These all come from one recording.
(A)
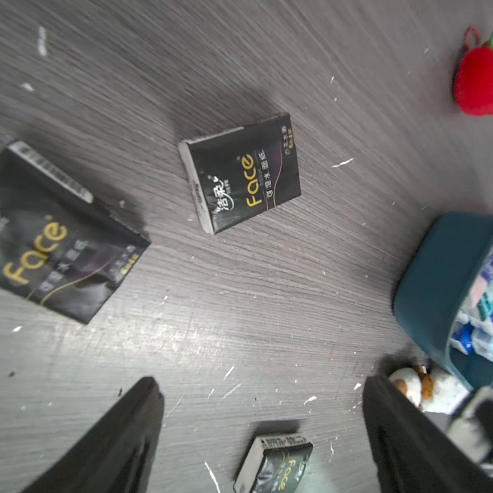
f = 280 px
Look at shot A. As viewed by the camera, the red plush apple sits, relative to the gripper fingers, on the right.
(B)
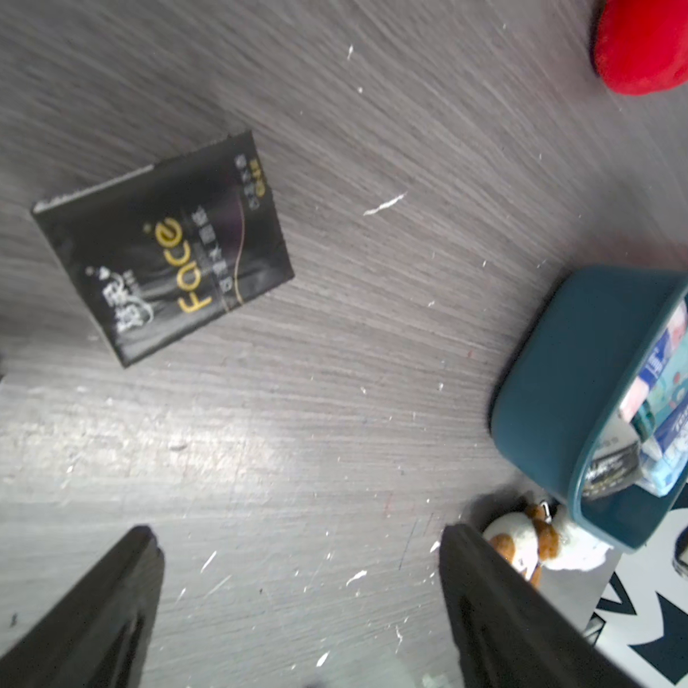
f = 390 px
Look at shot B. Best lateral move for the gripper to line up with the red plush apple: right.
